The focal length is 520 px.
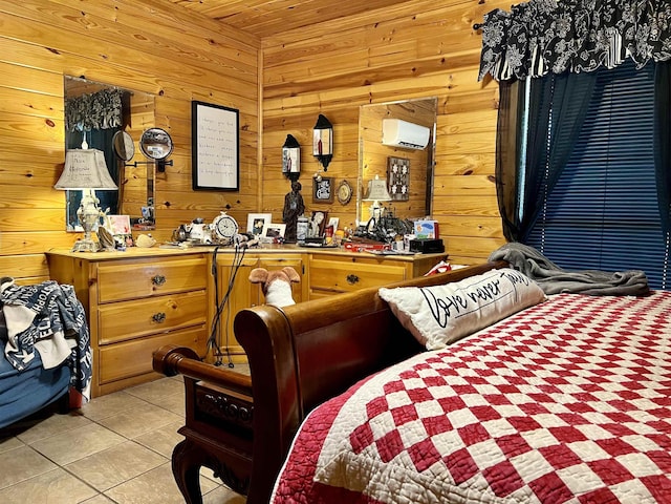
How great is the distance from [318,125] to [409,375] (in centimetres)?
315

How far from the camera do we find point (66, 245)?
3.20m

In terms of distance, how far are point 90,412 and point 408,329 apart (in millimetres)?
2005

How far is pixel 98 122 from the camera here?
10.8 ft

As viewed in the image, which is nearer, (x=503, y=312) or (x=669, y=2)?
(x=503, y=312)

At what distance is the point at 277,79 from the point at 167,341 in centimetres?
231

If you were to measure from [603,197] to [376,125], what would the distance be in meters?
1.58

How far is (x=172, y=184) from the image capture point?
382 centimetres

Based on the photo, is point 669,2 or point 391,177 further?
point 391,177

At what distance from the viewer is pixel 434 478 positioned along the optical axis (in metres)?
0.90

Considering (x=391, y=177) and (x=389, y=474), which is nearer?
(x=389, y=474)

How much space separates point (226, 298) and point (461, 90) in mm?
2062

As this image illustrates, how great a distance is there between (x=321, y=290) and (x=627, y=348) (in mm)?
2224

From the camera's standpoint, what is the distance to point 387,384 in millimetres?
1118

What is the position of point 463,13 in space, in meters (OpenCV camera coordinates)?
(0.82, -1.53, 3.33)

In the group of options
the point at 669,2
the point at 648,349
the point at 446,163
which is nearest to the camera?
the point at 648,349

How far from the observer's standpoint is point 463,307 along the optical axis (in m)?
1.59

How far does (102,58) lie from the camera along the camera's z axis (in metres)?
3.31

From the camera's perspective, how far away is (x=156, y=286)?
3186 millimetres

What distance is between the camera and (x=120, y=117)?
3.43 meters

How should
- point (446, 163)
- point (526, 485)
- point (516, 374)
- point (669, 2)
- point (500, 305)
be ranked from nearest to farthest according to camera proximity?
point (526, 485), point (516, 374), point (500, 305), point (669, 2), point (446, 163)

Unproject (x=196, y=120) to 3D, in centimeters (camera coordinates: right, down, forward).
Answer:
(-105, -99, 392)

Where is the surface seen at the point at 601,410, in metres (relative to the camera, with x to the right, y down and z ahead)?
(0.52, 0.31, 1.03)
